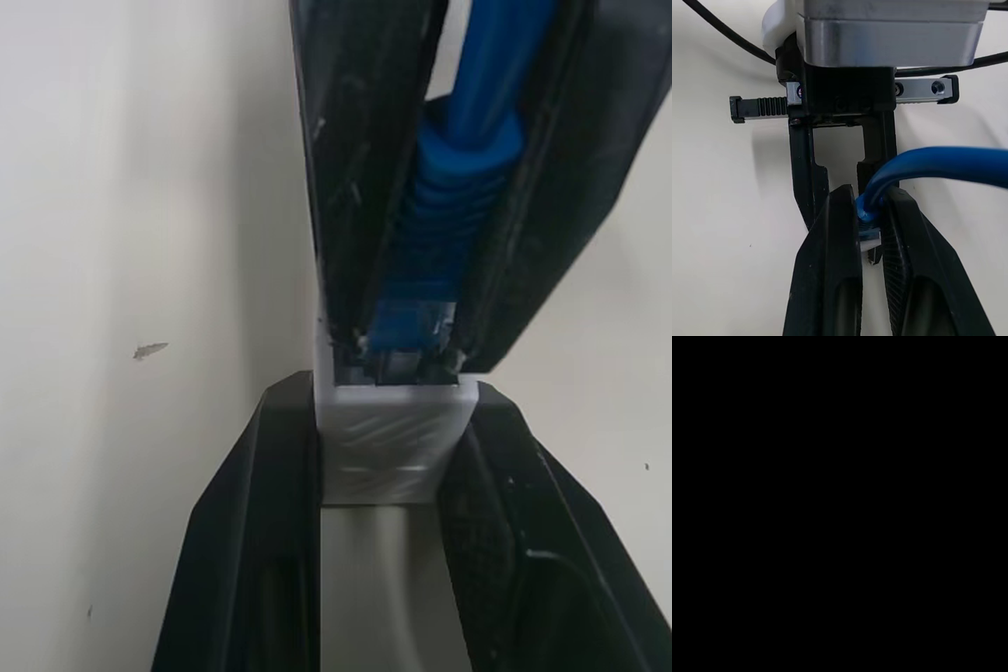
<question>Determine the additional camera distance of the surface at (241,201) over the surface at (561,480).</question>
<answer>0.061 m</answer>
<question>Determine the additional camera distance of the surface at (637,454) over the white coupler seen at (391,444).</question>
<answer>0.023 m</answer>
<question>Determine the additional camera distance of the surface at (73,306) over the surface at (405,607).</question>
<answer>0.027 m</answer>
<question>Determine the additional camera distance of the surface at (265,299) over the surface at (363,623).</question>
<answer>0.030 m</answer>
